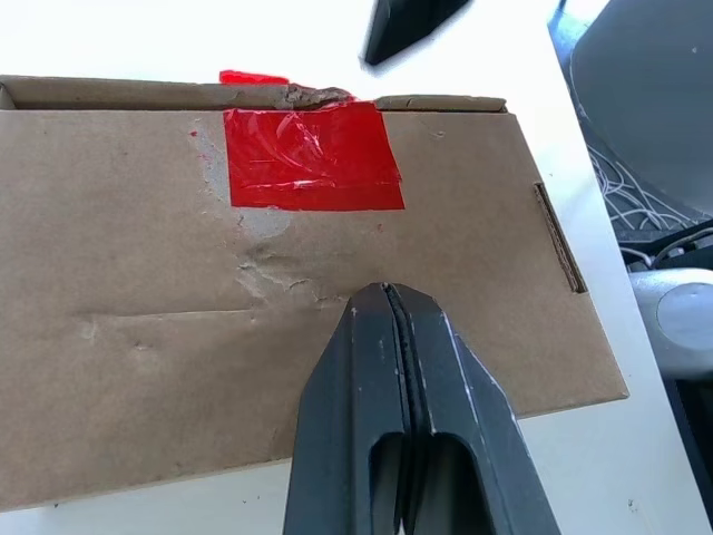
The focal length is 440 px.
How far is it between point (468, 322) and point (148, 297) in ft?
0.236

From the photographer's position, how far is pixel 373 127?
0.125m

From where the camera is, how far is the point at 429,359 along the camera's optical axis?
6.6 cm

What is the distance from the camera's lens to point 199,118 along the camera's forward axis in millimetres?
113

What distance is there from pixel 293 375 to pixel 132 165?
6.2 cm

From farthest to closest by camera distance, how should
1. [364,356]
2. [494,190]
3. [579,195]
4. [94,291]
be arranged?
[579,195] → [494,190] → [94,291] → [364,356]

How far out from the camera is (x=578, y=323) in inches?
4.38

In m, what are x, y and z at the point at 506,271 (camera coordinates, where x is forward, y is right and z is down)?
(0.113, 0.039, 0.000)

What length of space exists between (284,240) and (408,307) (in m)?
0.035

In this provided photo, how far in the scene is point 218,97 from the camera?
118 mm

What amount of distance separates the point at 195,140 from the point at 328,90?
0.134ft

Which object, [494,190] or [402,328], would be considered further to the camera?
[494,190]

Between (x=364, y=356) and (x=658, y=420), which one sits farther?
(x=658, y=420)

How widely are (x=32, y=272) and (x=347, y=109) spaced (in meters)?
0.087

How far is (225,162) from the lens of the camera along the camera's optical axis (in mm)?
109

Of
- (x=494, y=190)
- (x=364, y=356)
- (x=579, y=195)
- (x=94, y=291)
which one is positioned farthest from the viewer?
(x=579, y=195)

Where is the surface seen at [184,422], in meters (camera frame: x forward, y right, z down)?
(0.082, -0.032, 0.029)

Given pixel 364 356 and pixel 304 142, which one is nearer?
pixel 364 356

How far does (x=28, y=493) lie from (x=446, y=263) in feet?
0.309

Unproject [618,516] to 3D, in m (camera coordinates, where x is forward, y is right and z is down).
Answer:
(0.140, 0.085, 0.080)

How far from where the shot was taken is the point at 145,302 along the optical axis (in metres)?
0.091

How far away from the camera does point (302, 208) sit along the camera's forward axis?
0.109 m

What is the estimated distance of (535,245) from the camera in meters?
0.118
